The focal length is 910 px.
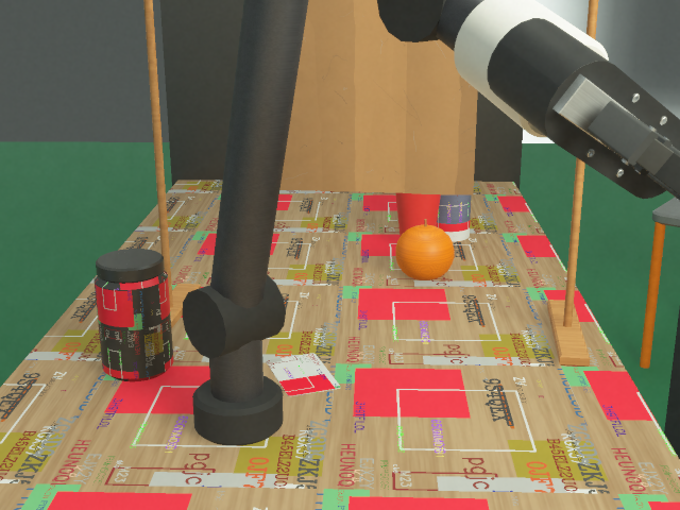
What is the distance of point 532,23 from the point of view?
495mm

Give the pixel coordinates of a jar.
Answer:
[134,315]

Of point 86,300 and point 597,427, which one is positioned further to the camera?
point 86,300

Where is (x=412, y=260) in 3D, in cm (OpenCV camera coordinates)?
(9.1, 0.7, 114.4)

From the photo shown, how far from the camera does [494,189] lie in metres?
1.622

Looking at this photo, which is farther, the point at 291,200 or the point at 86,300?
the point at 291,200

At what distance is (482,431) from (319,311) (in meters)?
0.322

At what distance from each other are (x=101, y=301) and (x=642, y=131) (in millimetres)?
583

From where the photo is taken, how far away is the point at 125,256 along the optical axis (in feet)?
2.953

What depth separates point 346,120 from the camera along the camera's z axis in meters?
0.953

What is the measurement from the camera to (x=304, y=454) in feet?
2.538

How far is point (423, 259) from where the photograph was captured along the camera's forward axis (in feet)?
3.738

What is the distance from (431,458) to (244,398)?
0.551ft

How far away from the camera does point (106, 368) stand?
0.906 m

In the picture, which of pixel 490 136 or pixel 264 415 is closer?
pixel 264 415

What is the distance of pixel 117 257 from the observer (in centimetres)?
89.7

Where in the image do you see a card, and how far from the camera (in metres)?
(302, 374), 0.917 metres

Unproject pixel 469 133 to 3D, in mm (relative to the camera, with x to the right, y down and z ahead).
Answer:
(134, -126, 942)

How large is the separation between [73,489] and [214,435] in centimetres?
12.3
